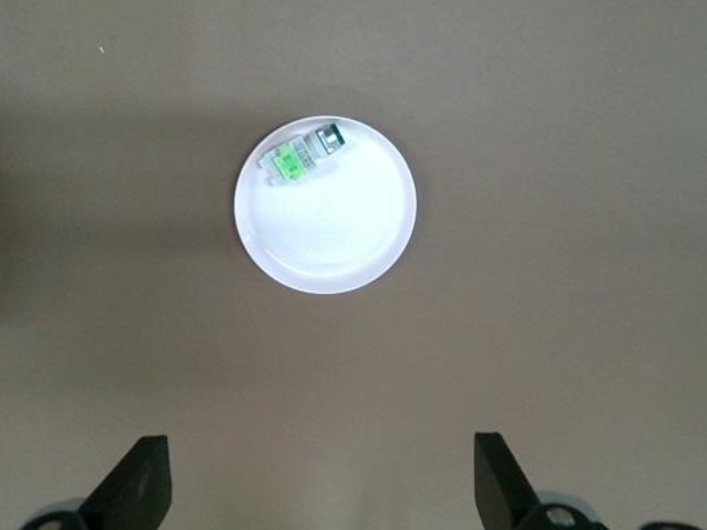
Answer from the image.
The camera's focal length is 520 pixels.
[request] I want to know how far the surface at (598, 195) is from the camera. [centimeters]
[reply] Approximately 56.6 cm.
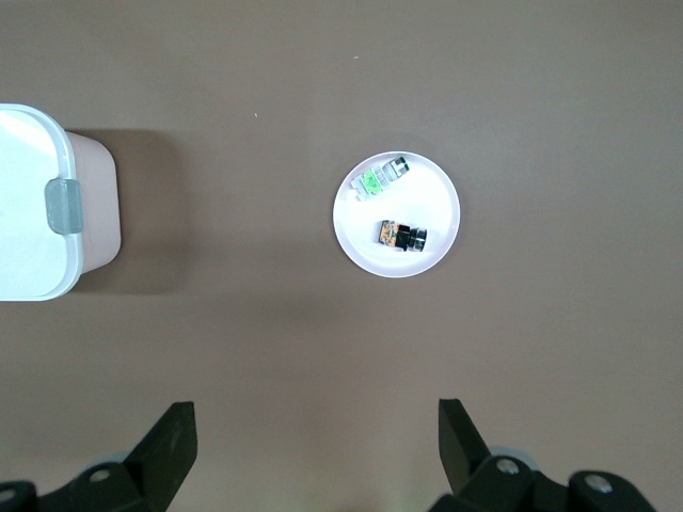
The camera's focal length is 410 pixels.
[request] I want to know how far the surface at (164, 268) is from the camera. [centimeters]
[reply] Approximately 65.7 cm.
